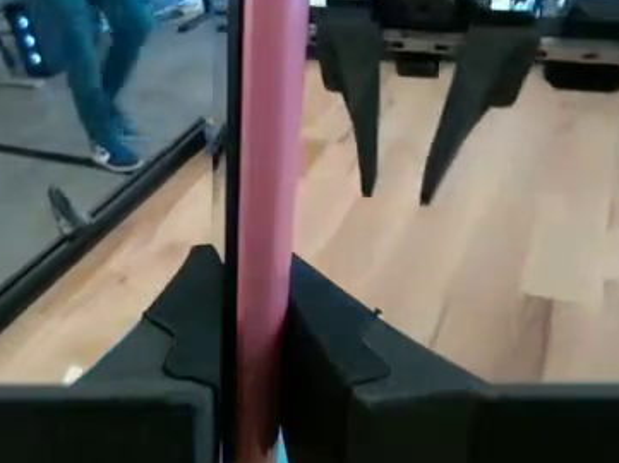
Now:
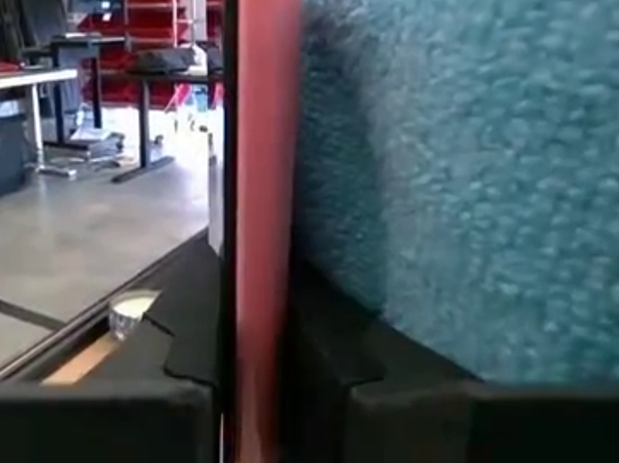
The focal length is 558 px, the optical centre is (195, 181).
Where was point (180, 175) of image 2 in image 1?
hidden
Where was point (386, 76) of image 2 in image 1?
moved
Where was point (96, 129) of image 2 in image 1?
out of view
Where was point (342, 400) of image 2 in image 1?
on the gripper
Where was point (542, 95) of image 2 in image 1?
moved
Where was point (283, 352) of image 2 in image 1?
on the gripper
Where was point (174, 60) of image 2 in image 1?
out of view
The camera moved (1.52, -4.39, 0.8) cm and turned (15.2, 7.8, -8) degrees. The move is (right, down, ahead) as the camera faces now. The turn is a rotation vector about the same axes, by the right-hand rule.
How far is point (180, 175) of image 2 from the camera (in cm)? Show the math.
Match in image 1: hidden, so can't triangulate
Depth by eye: about 432.8 cm
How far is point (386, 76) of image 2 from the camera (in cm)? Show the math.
Match in image 1: it moved, so can't triangulate
Depth by eye: about 7.0 cm
